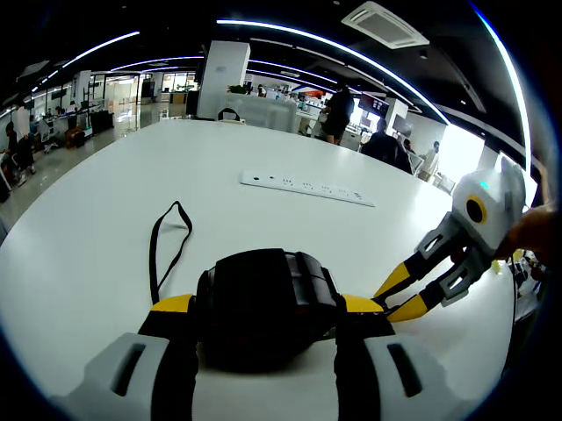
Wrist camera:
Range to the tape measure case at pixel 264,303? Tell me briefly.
Looking through the camera, the tape measure case at pixel 264,303 is about 7.2 centimeters away.

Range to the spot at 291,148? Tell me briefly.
Looking through the camera, the spot at 291,148 is about 59.4 centimeters away.

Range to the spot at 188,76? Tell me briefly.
Looking through the camera, the spot at 188,76 is about 422.7 centimeters away.

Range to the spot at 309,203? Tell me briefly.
Looking through the camera, the spot at 309,203 is about 31.3 centimeters away.

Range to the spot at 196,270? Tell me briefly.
Looking through the camera, the spot at 196,270 is about 16.2 centimeters away.

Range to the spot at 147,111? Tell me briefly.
Looking through the camera, the spot at 147,111 is about 391.1 centimeters away.

